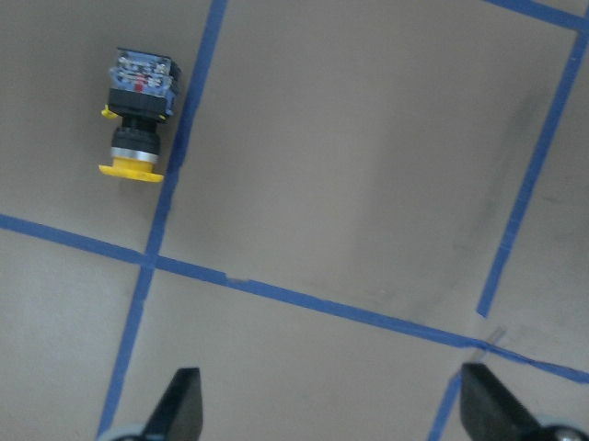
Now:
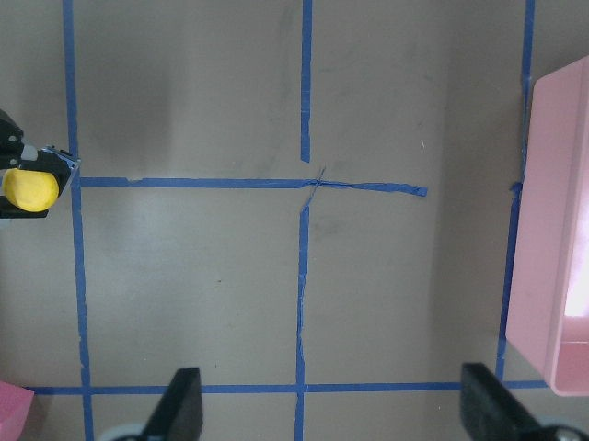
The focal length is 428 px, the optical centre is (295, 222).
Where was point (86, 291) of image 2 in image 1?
[120, 412]
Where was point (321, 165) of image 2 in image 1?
[500, 325]
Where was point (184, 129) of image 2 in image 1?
[329, 227]
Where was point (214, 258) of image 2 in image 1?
[314, 412]
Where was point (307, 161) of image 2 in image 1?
[484, 314]
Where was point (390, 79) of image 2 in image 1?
out of view
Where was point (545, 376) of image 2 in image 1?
out of view
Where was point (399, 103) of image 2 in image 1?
out of view
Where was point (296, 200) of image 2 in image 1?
[452, 362]
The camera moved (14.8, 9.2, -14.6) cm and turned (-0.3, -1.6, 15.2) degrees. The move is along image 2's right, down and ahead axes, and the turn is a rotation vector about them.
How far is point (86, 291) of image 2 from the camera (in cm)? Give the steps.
In image 1: (120, 412)
Lens distortion: small
With the camera's turn undone = (120, 412) rotated by (0.3, 1.6, -15.2) degrees = (189, 445)
Parallax in y = 445 - 291 = 154 px
Pixels from centre = 445 - 222 = 223 px
Depth = (focal length × move down - pixels from centre × move ahead) / parallax = (428 × 9.2 - 223 × (-14.6)) / 154 = (3937.6 - (-3255.8)) / 154 = 7193.4 / 154 = 46.7 cm
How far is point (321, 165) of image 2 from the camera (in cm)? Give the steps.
In image 1: (500, 325)
Lens distortion: small
With the camera's turn undone = (500, 325) rotated by (0.3, 1.6, -15.2) degrees = (535, 264)
Parallax in x = 535 - 321 = 214 px
Pixels from centre = 535 - 295 = 240 px
Depth = (focal length × move right - pixels from centre × move ahead) / parallax = (428 × 14.8 - 240 × (-14.6)) / 214 = (6334.4 - (-3504)) / 214 = 9838.4 / 214 = 46.0 cm
